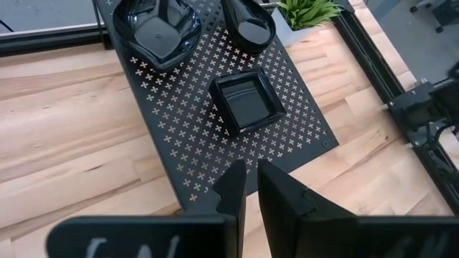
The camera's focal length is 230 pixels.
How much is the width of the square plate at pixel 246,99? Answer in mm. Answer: roughly 68 millimetres
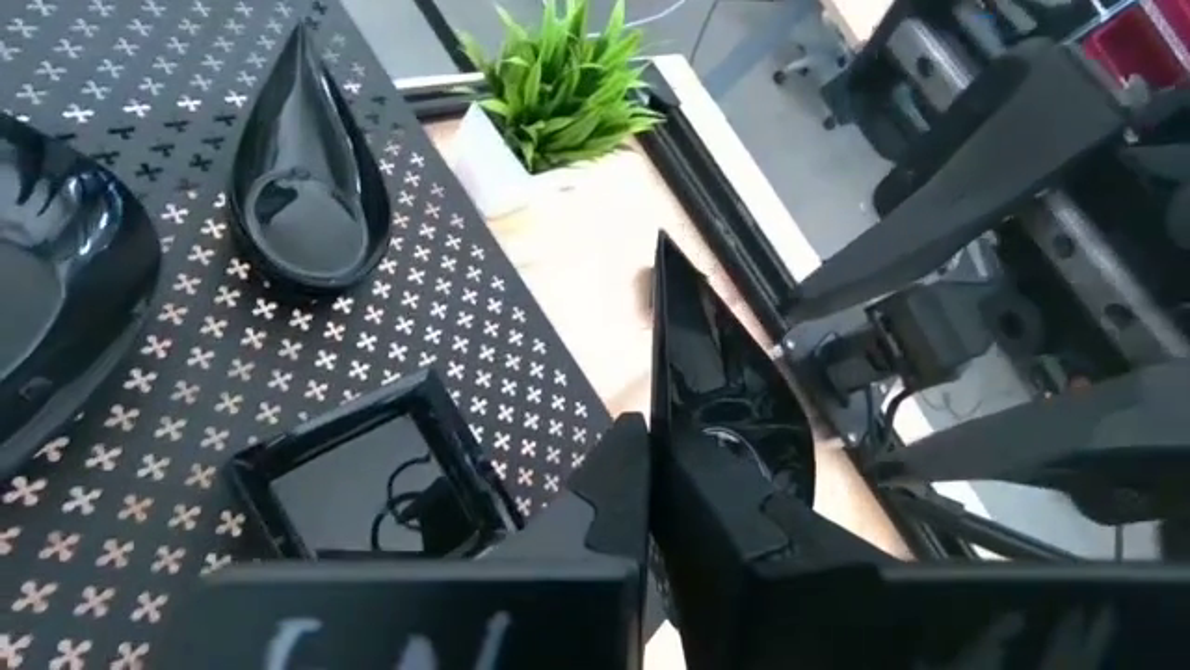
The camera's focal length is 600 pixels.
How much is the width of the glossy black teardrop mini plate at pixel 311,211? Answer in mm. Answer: roughly 49 millimetres
